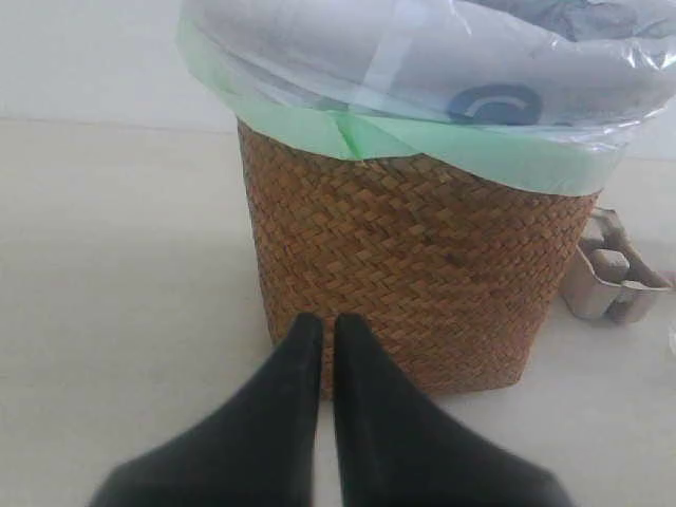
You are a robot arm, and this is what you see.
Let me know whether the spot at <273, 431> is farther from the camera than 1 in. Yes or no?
Yes.
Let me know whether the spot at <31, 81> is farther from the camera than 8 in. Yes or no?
Yes.
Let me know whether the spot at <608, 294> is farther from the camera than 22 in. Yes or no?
No.
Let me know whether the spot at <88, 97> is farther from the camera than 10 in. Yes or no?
Yes.
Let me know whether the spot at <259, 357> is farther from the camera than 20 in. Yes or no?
No.
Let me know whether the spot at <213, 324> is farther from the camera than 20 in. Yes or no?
No.
